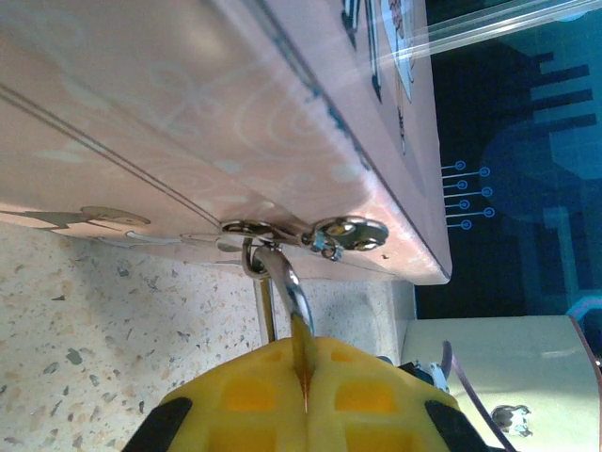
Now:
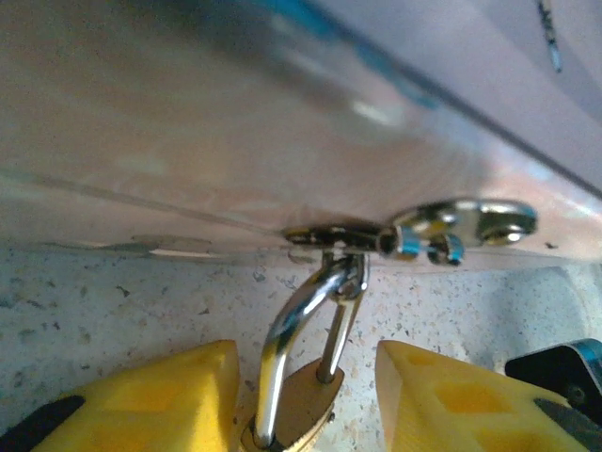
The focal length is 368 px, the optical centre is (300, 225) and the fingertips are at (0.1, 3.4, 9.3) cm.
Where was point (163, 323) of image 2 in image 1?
[9, 303]
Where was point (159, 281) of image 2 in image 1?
[14, 257]
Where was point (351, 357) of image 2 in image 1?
[196, 362]
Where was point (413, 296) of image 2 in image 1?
[257, 312]
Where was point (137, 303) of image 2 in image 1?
out of view
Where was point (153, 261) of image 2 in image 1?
[14, 234]
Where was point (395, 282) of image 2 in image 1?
[245, 297]
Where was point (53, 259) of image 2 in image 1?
out of view
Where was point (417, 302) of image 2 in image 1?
[259, 318]
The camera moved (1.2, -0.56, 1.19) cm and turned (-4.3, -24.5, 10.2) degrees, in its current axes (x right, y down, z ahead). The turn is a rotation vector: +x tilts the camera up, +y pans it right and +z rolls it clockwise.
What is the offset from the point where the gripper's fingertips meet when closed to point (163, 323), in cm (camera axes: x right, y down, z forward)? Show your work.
Same point in image 1: (9, 303)
Lens distortion: small
With the camera's turn undone = (9, 303) rotated by (4.3, 24.5, -10.2) degrees = (223, 290)
Shift in x = 223 - 163 = 60 px
Pixels from centre = 223 - 300 = -77 px
Depth = (focal length · move right - pixels from centre · move ahead) / shift = (368 · 1.2 - (-77) · 1.19) / 60 = (441.6 - (-91.63)) / 60 = 533.23 / 60 = 8.9 cm
Right of the camera = (x - centre x) · depth / focal length = (163 - 300) · 8.9 / 368 = -3.3 cm
Down from the camera = (y - centre y) · depth / focal length = (323 - 225) · 8.9 / 368 = 2.4 cm
From the fingertips = (right, down, depth) - fingertips = (-3.3, 2.4, 8.9) - (0.1, 3.4, 9.3) = (-3.4, -1.0, -0.4) cm
If I closed now, would that point be between the fingertips? maybe
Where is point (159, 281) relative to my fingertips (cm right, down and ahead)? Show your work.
Same point in image 1: (14, 257)
Lens distortion: small
With the camera's turn undone = (14, 257) rotated by (4.3, 24.5, -10.2) degrees = (219, 254)
Shift in x = 219 - 159 = 60 px
Pixels from centre = 219 - 300 = -81 px
Depth = (focal length · move right - pixels from centre · move ahead) / shift = (368 · 1.2 - (-81) · 1.19) / 60 = (441.6 - (-96.39)) / 60 = 537.99 / 60 = 9.0 cm
Right of the camera = (x - centre x) · depth / focal length = (159 - 300) · 9.0 / 368 = -3.4 cm
Down from the camera = (y - centre y) · depth / focal length = (281 - 225) · 9.0 / 368 = 1.4 cm
From the fingertips = (right, down, depth) - fingertips = (-3.4, 1.4, 9.0) - (0.1, 3.4, 9.3) = (-3.5, -2.0, -0.3) cm
If I closed now, would that point be between the fingertips? no
